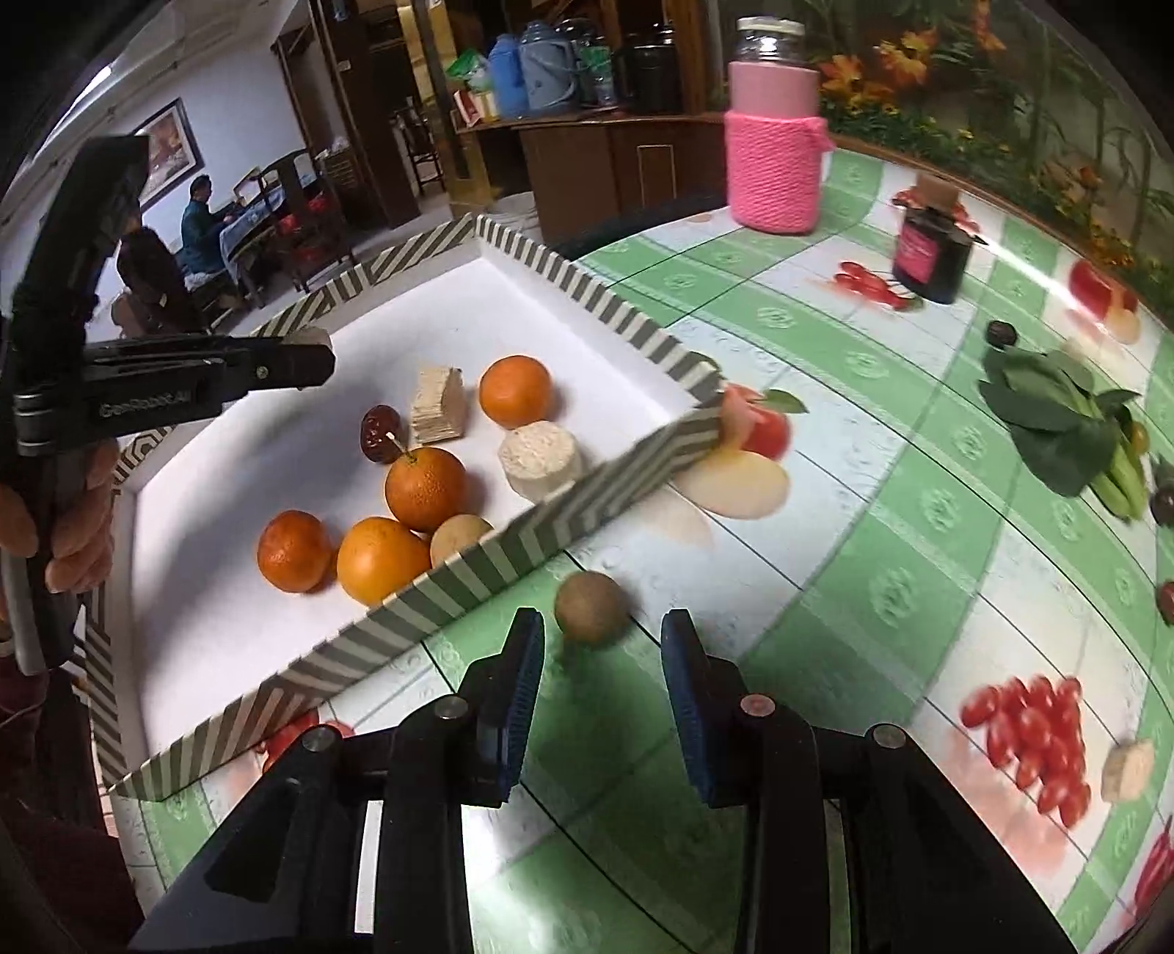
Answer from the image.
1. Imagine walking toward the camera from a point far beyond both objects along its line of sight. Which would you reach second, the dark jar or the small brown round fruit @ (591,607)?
The small brown round fruit
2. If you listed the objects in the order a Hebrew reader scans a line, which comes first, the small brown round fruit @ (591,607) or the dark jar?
The dark jar
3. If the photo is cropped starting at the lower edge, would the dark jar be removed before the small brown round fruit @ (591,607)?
No
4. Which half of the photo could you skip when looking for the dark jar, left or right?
Left
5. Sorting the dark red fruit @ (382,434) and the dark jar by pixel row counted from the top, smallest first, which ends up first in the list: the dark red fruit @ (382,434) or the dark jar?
The dark jar
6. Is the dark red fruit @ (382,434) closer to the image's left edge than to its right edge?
Yes
